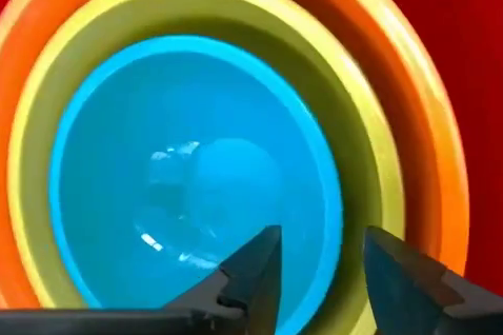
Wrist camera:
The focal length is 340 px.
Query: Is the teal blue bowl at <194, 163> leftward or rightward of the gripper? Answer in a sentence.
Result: Compared with the jaws, the teal blue bowl at <194, 163> is off to the left.
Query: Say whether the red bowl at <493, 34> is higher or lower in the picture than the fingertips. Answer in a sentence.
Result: The red bowl at <493, 34> is higher in the picture.
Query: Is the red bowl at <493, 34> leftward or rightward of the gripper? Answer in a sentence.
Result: Compared with the jaws, the red bowl at <493, 34> is off to the right.
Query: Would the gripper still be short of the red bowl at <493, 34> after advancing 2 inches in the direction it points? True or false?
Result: False.
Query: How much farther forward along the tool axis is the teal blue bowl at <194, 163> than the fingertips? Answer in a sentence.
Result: The forward offset of the teal blue bowl at <194, 163> from the gripper's fingertips along the approach axis is 3.1 inches.
